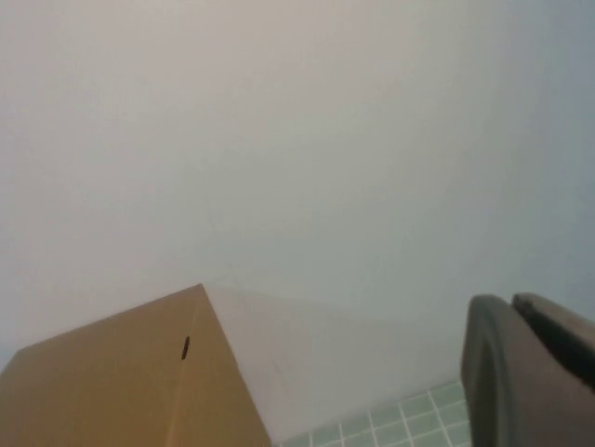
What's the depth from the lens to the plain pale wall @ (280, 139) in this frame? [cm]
69.5 centimeters
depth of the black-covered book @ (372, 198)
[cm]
I can't spot any black-covered book.
